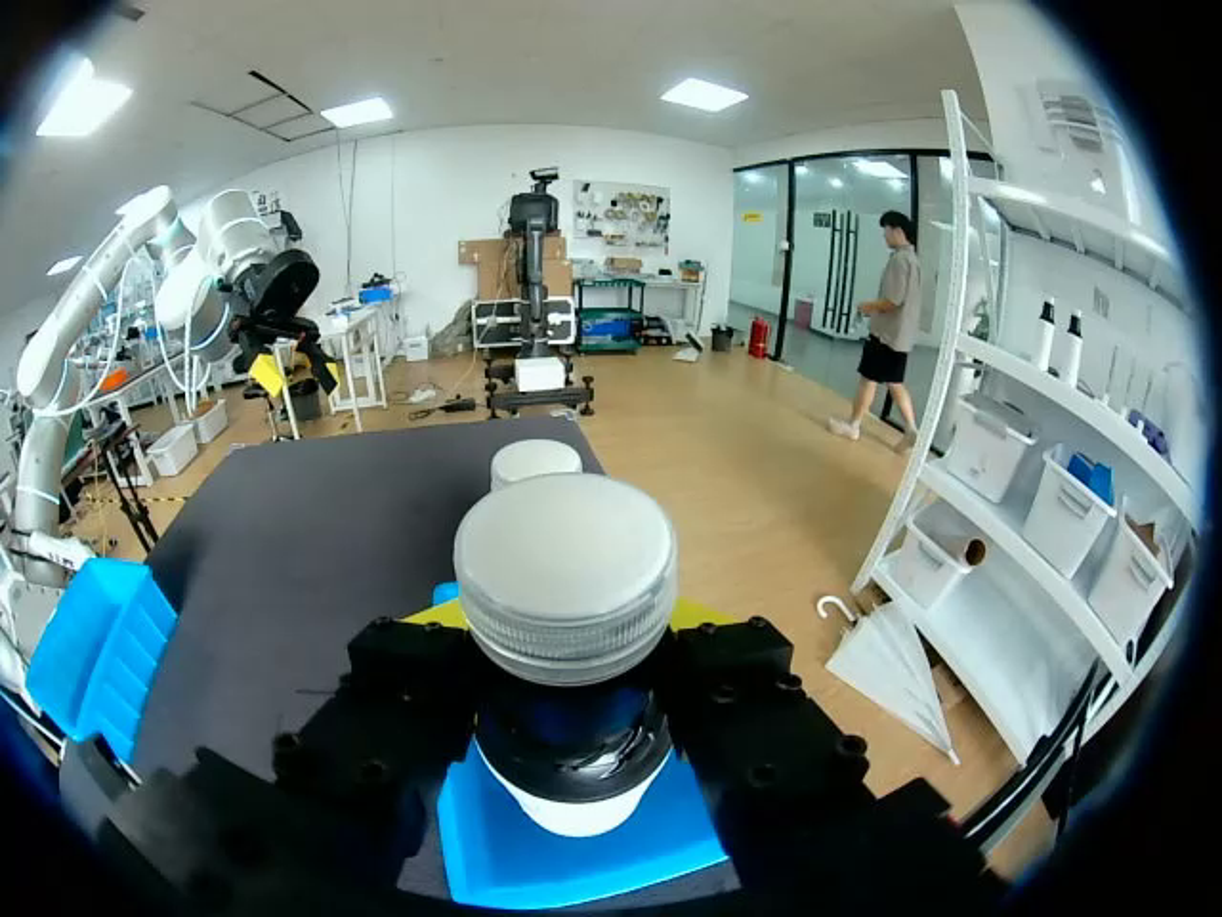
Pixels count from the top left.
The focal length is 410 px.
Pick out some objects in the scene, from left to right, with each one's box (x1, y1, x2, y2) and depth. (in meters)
black trash can: [288, 378, 321, 420]; 2.290 m
white round lid: [454, 474, 678, 686]; 0.070 m
white round lid: [491, 439, 582, 489]; 0.171 m
black trash can: [710, 325, 733, 352]; 4.041 m
red fire extinguisher: [748, 317, 771, 359]; 3.877 m
white umbrella: [817, 596, 959, 764]; 0.873 m

